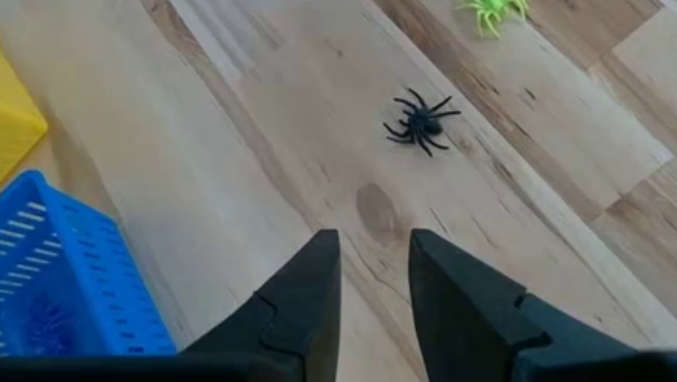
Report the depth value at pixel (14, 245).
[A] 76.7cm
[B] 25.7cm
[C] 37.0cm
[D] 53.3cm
B
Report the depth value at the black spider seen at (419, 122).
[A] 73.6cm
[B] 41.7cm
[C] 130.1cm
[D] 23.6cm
D
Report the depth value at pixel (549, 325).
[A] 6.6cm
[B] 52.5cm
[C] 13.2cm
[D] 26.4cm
A
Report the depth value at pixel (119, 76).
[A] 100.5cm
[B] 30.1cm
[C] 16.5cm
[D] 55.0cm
B
